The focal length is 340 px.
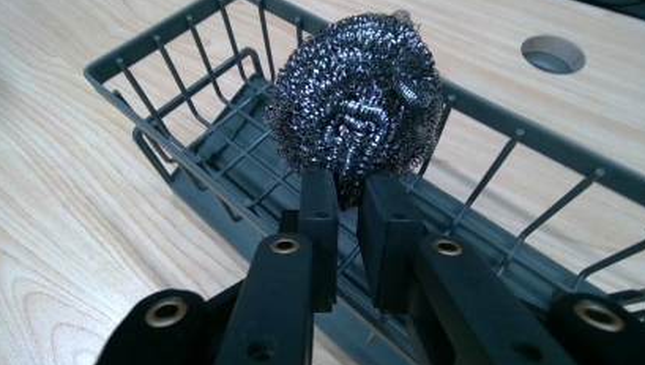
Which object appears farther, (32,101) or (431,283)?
(32,101)

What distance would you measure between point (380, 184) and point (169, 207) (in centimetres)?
17.6

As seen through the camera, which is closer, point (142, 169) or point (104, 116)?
point (142, 169)

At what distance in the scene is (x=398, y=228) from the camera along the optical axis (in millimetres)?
76

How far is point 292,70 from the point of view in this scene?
11.2cm

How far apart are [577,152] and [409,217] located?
78 millimetres

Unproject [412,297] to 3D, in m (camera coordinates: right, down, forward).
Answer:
(0.020, 0.026, 0.077)

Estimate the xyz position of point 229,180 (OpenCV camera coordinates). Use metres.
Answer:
(-0.056, -0.001, 0.206)

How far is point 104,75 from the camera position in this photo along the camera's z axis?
0.148m

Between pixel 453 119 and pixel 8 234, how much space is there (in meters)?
0.315

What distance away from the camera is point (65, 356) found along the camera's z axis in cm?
18.1

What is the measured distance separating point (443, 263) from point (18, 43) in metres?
0.433

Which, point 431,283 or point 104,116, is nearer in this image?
point 431,283

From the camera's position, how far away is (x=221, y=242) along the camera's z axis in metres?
0.211

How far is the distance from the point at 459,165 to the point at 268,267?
0.204 metres

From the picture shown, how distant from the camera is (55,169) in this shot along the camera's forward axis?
0.801ft

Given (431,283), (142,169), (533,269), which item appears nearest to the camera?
(431,283)

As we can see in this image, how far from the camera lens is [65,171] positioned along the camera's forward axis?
0.798ft

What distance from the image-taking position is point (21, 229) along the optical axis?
221mm

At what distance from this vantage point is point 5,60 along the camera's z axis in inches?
12.22

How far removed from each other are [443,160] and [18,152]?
0.315 metres

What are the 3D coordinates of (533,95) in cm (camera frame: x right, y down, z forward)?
(16.2, -6.7, 26.3)

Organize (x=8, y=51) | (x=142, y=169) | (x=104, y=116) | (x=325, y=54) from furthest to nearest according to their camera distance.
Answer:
(x=8, y=51)
(x=104, y=116)
(x=142, y=169)
(x=325, y=54)
